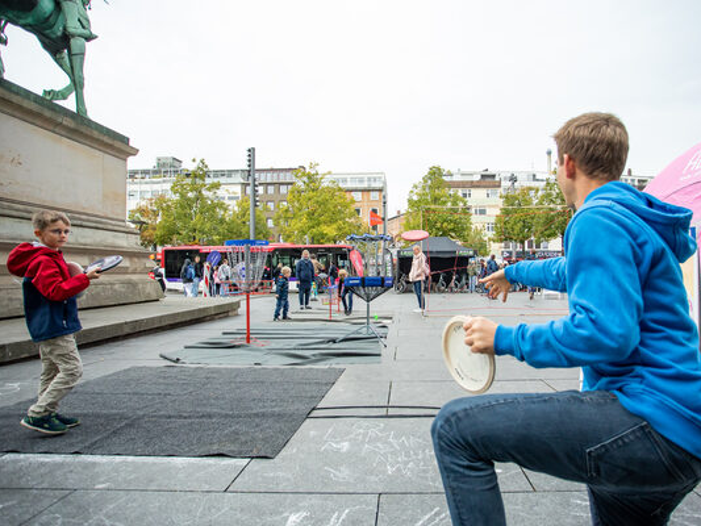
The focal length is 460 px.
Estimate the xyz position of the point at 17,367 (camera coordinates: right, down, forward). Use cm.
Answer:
(-415, 131, 579)

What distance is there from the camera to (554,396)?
4.18 feet

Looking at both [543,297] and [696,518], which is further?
[543,297]

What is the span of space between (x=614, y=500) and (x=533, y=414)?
1.41 feet

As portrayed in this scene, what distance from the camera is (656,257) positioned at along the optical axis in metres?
1.24

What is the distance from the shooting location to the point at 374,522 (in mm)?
2193

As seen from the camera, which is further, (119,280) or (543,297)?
(543,297)

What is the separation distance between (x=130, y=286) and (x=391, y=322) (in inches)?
245

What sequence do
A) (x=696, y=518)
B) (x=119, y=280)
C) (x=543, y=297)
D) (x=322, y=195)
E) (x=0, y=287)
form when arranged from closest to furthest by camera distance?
(x=696, y=518) < (x=0, y=287) < (x=119, y=280) < (x=543, y=297) < (x=322, y=195)

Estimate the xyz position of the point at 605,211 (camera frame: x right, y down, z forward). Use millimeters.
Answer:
(694, -141, 1219)

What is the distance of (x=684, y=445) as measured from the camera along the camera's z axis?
1139 millimetres

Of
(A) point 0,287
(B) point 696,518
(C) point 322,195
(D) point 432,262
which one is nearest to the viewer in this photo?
(B) point 696,518

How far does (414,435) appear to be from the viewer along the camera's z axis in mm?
3335

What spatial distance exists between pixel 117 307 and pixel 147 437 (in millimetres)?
7771

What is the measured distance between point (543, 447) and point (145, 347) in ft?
24.4

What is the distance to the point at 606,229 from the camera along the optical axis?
120 centimetres

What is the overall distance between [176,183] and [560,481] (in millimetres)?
46101

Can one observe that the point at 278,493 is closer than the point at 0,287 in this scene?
Yes

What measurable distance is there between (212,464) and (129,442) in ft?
2.64

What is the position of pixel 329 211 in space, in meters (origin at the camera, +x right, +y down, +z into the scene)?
(-1.89, -4.73, 41.47)

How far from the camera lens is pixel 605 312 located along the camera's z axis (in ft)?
3.76

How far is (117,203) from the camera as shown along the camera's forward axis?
37.1 ft

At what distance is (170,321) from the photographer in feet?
31.9
